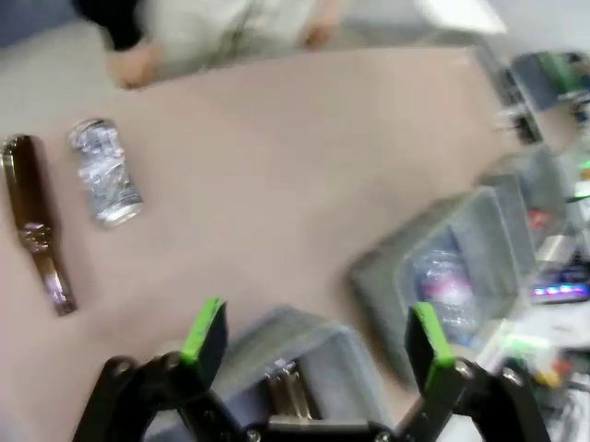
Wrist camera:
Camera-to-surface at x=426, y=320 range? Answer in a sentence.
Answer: The surface at x=426, y=320 sits about 11.7cm away.
